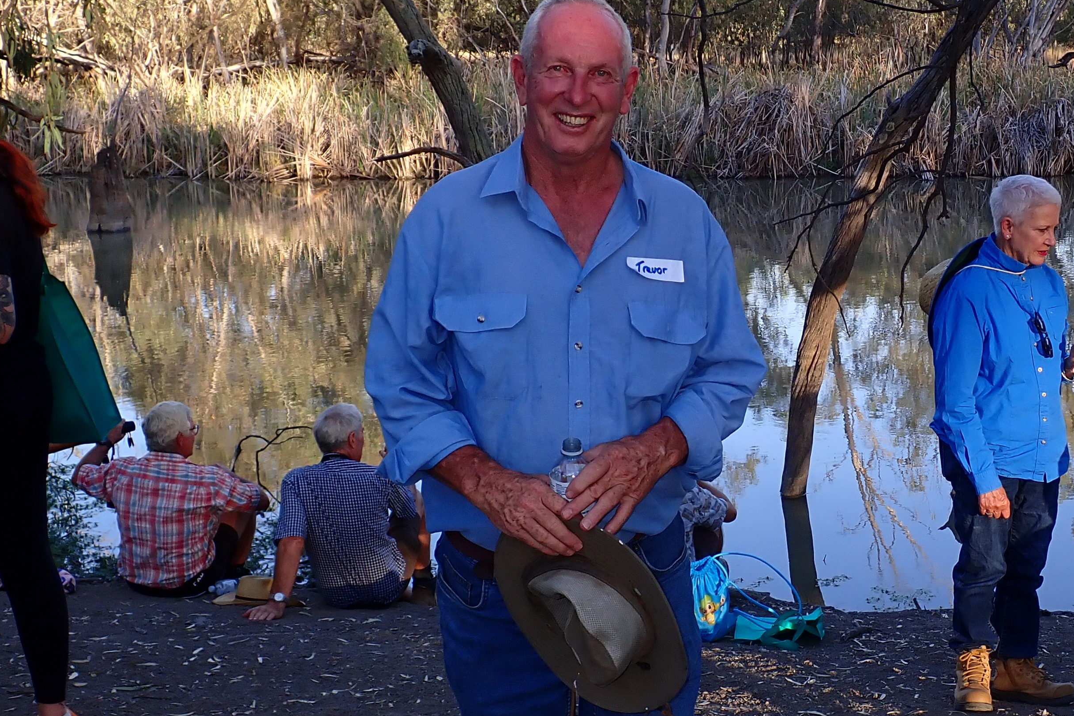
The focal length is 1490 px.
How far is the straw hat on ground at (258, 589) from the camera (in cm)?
585.9
